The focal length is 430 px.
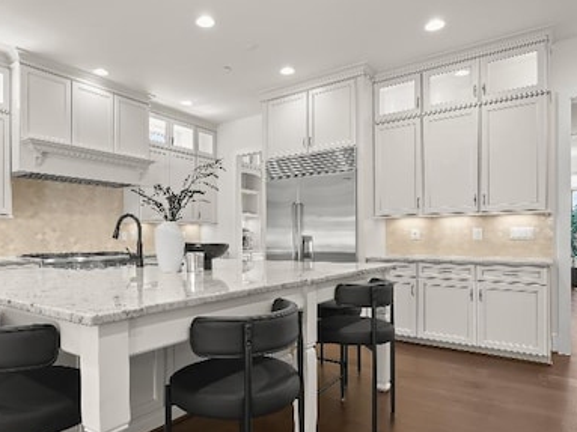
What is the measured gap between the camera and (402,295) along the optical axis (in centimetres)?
481

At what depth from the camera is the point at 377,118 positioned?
5.21 metres

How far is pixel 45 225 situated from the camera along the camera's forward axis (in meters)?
4.85

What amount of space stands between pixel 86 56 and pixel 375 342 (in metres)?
4.15

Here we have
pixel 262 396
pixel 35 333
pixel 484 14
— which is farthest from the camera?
pixel 484 14

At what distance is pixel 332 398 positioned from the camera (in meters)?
3.00

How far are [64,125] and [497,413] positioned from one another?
16.0ft

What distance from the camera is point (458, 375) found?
3.65 metres

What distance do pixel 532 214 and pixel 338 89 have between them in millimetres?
2478

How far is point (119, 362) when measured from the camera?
1237 mm

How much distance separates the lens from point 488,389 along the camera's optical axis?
131 inches

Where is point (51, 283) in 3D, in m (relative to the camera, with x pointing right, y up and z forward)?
(-1.08, -0.31, 1.83)

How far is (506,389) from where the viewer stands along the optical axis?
3354 millimetres

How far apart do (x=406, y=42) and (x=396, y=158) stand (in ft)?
3.97

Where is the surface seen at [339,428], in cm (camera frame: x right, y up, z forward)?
(30, -128, 253)

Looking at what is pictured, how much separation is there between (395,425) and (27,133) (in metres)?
4.37

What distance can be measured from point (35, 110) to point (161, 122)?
2098mm

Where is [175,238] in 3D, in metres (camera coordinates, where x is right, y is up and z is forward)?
(-0.64, -0.13, 2.33)

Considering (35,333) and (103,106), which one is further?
(103,106)

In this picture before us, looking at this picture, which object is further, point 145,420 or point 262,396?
point 145,420

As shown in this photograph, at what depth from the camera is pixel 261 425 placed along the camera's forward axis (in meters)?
2.53

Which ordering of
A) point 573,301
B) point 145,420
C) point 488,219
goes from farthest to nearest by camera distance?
1. point 573,301
2. point 488,219
3. point 145,420
